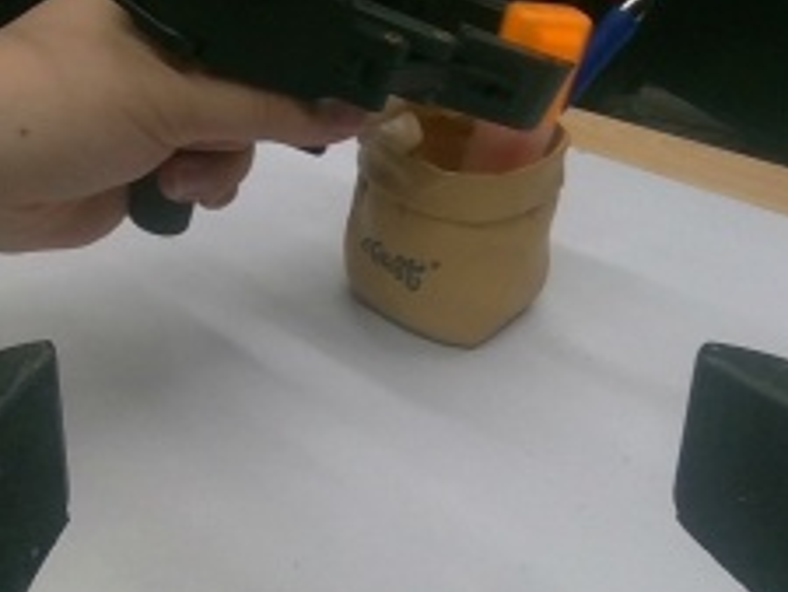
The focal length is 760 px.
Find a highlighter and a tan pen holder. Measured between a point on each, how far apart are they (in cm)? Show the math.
Highlighter: pixel (548, 26), depth ≈ 24.0 cm
Tan pen holder: pixel (450, 229), depth ≈ 27.2 cm
Difference across the image ≈ 6.5 cm
Depth difference = 27.2 − 24.0 = 3.2 cm
Distance = √(difference across the image² + depth difference²) = √(6.5² + 3.2²) = 7.2 cm
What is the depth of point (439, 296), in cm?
28.9
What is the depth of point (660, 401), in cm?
27.8
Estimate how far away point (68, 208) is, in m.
0.247
